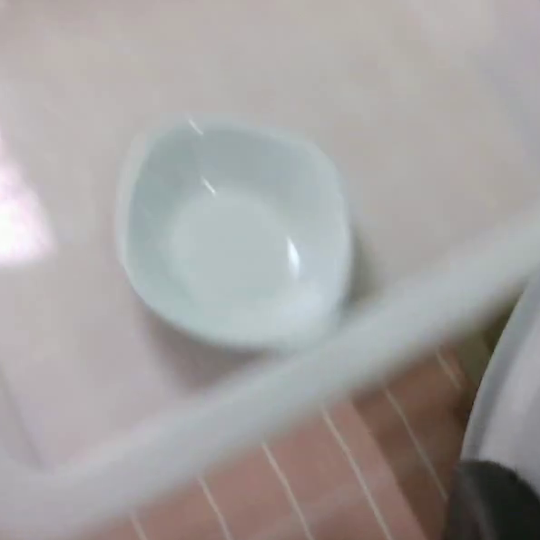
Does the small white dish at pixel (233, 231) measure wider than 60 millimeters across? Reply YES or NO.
YES

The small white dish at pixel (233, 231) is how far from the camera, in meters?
about 0.457 meters

